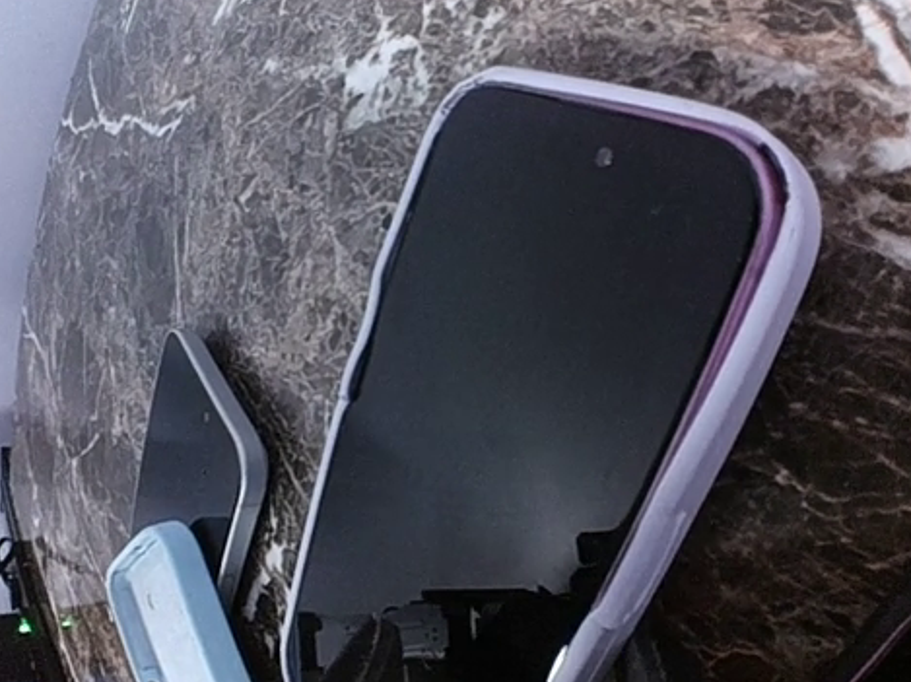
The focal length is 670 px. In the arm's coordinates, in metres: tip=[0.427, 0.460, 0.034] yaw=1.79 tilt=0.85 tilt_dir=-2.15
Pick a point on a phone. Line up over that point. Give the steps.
Phone: at (595, 265)
Spot straight below the gripper: (513, 649)
Error right in the picture ≈ 0.016 m
Error up in the picture ≈ 0.057 m
Picture right, in the arm's axes = (cos(yaw), sin(yaw)) = (cos(1.79), sin(1.79)) = (-0.217, 0.976)
Picture up, in the arm's axes = (-sin(yaw), cos(yaw)) = (-0.976, -0.217)
Move = error right × picture right + error up × picture up = 0.016 × (-0.217, 0.976) + 0.057 × (-0.976, -0.217) = (-0.059, 0.003) m
New position = tip + move = (0.427, 0.460) + (-0.059, 0.003) = (0.368, 0.463) m
Length of the move = √((-0.059)² + 0.003²) = 0.059 m
Lined up before moving (within 0.02 m)? 0.059 ≥ 0.02, so no
